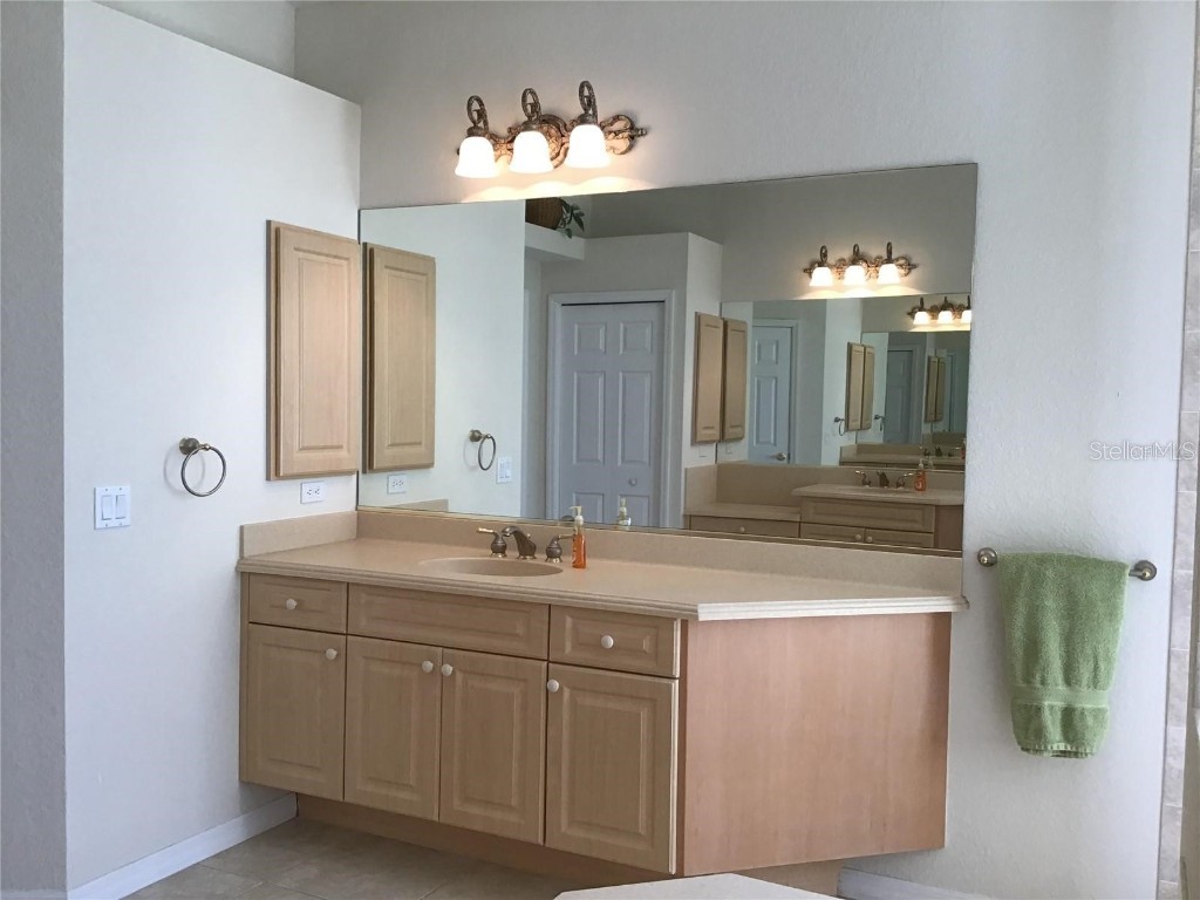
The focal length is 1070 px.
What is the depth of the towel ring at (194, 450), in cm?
314.2
